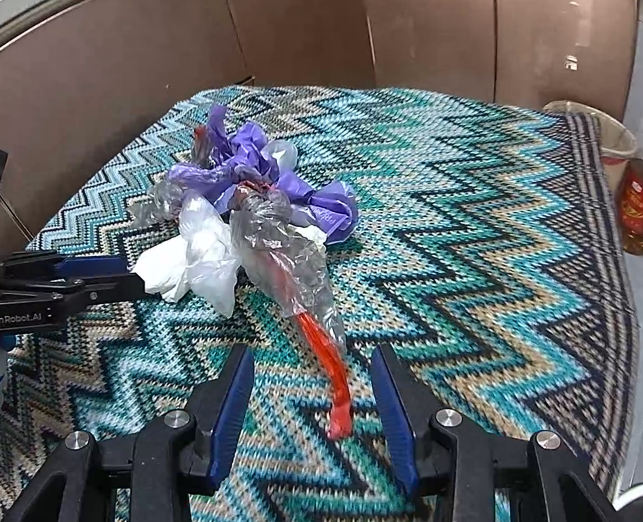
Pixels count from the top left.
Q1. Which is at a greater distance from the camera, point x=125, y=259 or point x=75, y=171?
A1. point x=75, y=171

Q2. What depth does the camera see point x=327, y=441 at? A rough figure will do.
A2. roughly 0.15 m

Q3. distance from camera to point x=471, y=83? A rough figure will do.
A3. roughly 0.98 m

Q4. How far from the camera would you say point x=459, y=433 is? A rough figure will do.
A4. roughly 0.07 m

